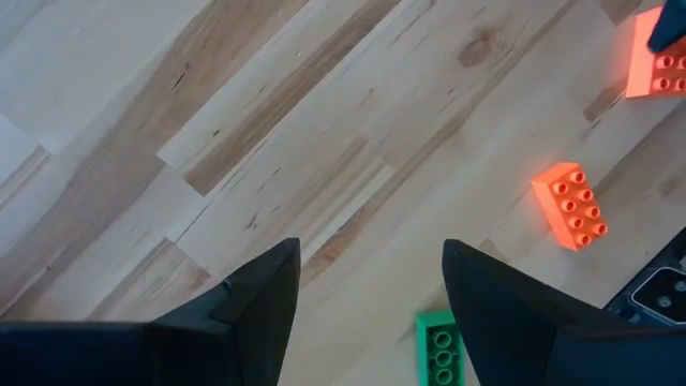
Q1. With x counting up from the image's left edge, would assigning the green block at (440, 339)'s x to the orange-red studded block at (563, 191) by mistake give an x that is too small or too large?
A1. too small

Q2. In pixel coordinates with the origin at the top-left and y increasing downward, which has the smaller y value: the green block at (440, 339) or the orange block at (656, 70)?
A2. the orange block

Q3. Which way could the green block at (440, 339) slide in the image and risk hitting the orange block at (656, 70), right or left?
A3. right

